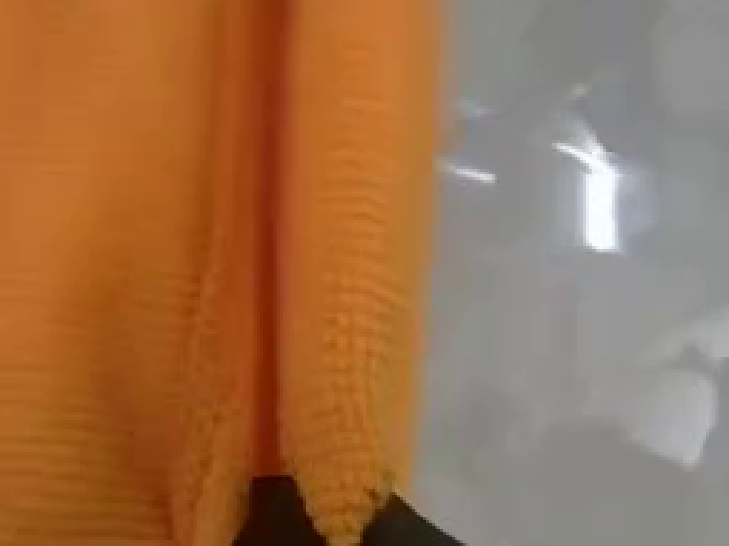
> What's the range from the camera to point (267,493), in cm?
10.2 centimeters
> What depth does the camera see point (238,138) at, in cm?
12.8 centimeters
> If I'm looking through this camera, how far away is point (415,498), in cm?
13.6 centimeters
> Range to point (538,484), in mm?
151 millimeters
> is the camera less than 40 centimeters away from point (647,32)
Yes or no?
yes
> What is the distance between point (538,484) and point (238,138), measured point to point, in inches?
2.9 inches
